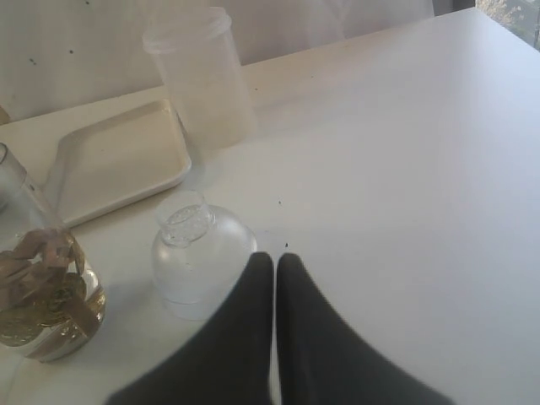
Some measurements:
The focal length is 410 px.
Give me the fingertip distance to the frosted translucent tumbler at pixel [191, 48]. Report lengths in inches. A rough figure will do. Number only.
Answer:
15
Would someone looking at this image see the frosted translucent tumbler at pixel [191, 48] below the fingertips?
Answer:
no
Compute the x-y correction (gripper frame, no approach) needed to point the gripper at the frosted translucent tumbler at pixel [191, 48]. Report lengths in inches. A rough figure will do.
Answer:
left by 3, then up by 2
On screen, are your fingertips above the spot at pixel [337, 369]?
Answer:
yes
